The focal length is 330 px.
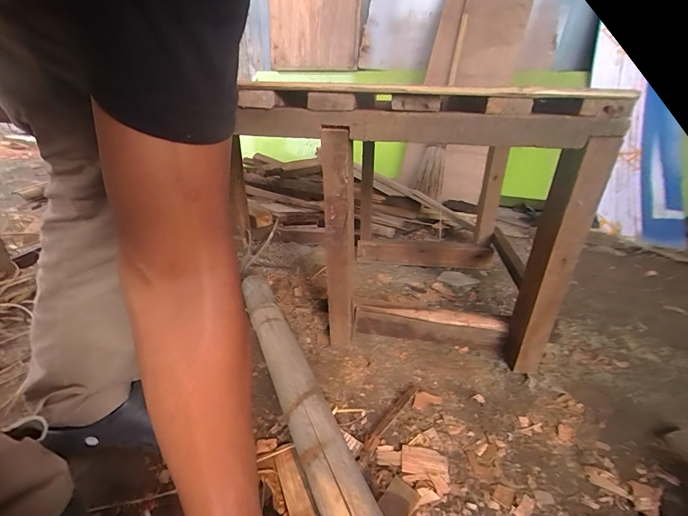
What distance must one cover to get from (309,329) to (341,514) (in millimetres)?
369

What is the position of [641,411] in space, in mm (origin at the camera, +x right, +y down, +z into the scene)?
(479, 246, 530)

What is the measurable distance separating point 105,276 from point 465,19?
5.067ft

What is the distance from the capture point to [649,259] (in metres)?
1.065

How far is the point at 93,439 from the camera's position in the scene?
427mm

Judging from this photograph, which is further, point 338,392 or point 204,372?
point 338,392

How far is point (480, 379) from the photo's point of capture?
0.568 m

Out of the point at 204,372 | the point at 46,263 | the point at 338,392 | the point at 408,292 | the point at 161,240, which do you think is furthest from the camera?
the point at 408,292

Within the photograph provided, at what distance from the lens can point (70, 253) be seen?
31.5 centimetres

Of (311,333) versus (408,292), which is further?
(408,292)

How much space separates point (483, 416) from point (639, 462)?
0.202 meters

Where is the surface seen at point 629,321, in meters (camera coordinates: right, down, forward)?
(0.645, 0.143, 0.744)

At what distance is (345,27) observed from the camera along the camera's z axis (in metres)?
1.634

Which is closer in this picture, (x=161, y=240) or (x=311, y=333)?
(x=161, y=240)

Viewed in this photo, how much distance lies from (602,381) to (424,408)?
334mm

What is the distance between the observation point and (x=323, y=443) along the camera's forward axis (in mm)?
403

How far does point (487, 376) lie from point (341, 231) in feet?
1.191

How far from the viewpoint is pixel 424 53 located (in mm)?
1468

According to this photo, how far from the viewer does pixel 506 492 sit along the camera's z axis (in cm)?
41.5

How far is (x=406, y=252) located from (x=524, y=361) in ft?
1.366

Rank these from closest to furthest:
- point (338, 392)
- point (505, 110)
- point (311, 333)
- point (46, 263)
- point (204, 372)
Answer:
1. point (204, 372)
2. point (46, 263)
3. point (505, 110)
4. point (338, 392)
5. point (311, 333)

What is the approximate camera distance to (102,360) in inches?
14.69

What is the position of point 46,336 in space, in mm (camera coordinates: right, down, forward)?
(-327, 86, 362)
